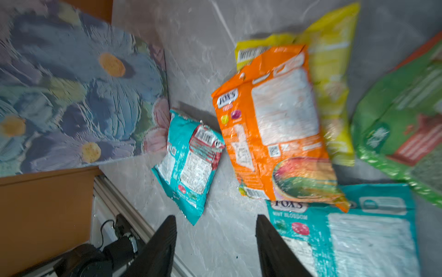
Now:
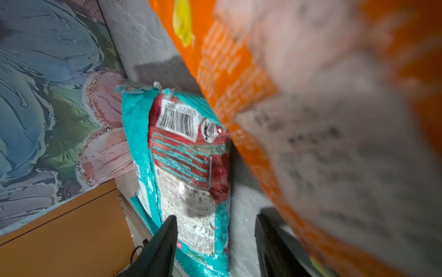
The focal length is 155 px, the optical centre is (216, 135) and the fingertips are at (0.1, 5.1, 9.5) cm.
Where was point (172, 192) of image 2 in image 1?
[194, 163]
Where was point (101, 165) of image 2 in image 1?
[150, 144]
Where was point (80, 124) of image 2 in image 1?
[148, 122]
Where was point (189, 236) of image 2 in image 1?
[194, 184]
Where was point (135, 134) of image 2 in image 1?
[181, 135]
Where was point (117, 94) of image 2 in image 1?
[164, 111]
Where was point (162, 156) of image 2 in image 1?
[194, 148]
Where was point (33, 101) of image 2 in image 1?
[136, 106]
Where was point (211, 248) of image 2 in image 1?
[202, 191]
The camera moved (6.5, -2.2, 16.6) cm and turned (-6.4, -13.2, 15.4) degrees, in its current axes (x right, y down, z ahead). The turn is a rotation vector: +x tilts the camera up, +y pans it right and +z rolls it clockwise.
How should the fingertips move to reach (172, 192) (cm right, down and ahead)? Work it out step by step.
Match in image 1: (194, 163)
Lens distortion: small
Without the rotation = (194, 163) rotated by (6.4, 13.2, -15.4) degrees = (235, 145)
Shift in x = 235 - 172 = 63 px
Pixels from centre = 235 - 216 = 19 px
Depth = (focal length · move right - pixels from centre · move ahead) / shift = (155 · 6.5 - 19 · 16.6) / 63 = (1007.5 - 315.4) / 63 = 692.1 / 63 = 11.0 cm
Right of the camera ≈ -3.1 cm
Down from the camera ≈ 3.8 cm
Offset = (right, down, depth) - fingertips = (-3.1, 3.8, 11.0) - (0.1, 5.1, 9.5) = (-3.2, -1.3, 1.5) cm
Would the fingertips close on that exact spot? no
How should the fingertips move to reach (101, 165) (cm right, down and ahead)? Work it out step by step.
Match in image 1: (150, 144)
Lens distortion: small
Without the rotation = (150, 144) rotated by (6.4, 13.2, -15.4) degrees = (191, 138)
Shift in x = 191 - 101 = 90 px
Pixels from centre = 191 - 216 = -25 px
Depth = (focal length · move right - pixels from centre · move ahead) / shift = (155 · 6.5 - (-25) · 16.6) / 90 = (1007.5 - (-415)) / 90 = 1422.5 / 90 = 15.8 cm
Right of the camera ≈ -11.7 cm
Down from the camera ≈ 2.9 cm
Offset = (right, down, depth) - fingertips = (-11.7, 2.9, 15.8) - (0.1, 5.1, 9.5) = (-11.8, -2.2, 6.3) cm
Would the fingertips close on that exact spot? no
